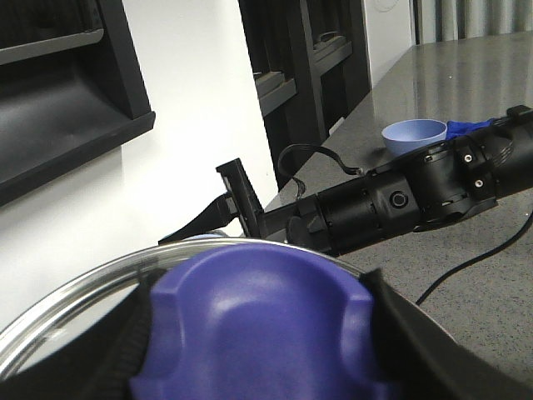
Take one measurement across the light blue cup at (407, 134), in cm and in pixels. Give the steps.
Physical size ≈ 14.5 cm
Opposite edges: (384, 143), (444, 122)
Size in the image = √((444 - 384)² + (143 - 122)²) = 64 px
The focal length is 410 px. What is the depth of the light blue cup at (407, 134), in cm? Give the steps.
Depth = focal length × physical size / size in the image = 410 × 14.5 / 64 = 92.9 cm
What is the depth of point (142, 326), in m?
0.08
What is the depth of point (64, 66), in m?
0.48
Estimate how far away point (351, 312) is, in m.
0.09
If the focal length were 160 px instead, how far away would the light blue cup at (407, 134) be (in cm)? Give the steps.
Depth = focal length × physical size / size in the image = 160 × 14.5 / 64 = 36.2 cm
